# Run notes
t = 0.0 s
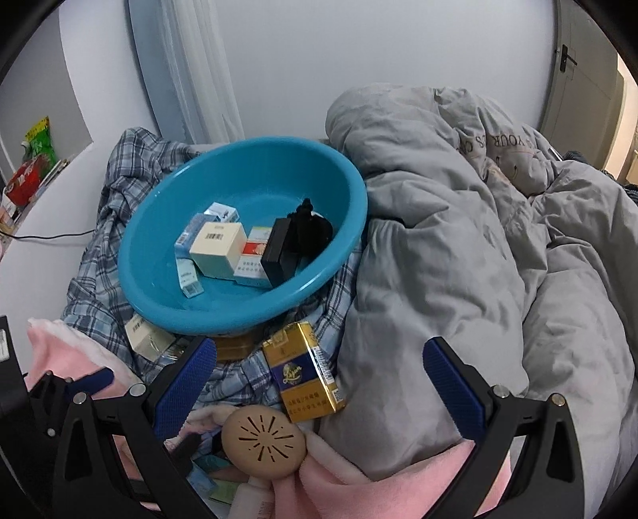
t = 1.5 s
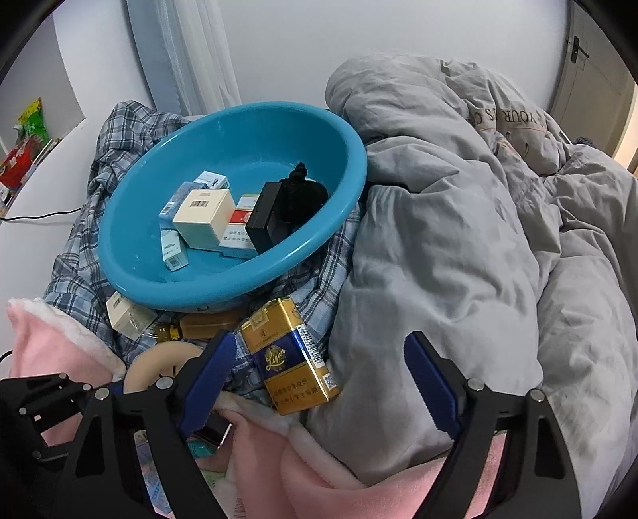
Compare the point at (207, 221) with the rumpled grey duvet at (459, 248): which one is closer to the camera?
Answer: The rumpled grey duvet at (459, 248), I think.
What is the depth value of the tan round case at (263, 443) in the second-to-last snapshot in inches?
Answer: It's about 6.9 inches away.
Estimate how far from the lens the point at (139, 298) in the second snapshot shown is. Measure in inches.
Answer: 6.5 inches, roughly.
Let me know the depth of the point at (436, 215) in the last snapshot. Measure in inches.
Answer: Looks like 6.7 inches.
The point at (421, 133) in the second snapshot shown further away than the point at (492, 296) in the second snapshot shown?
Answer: yes
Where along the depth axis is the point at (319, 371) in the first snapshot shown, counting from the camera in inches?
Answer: Roughly 7.5 inches from the viewpoint.
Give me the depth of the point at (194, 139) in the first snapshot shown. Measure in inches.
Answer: It's roughly 29.6 inches from the lens.
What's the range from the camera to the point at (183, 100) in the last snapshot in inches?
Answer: I'd say 24.3 inches.
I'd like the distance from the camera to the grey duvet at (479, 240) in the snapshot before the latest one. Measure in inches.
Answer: I'd say 8.1 inches.
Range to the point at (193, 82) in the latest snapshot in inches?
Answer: The camera is 23.6 inches from the point at (193, 82) in the latest snapshot.
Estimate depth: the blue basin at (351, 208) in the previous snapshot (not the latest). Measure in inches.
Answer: It's roughly 10.2 inches from the lens.
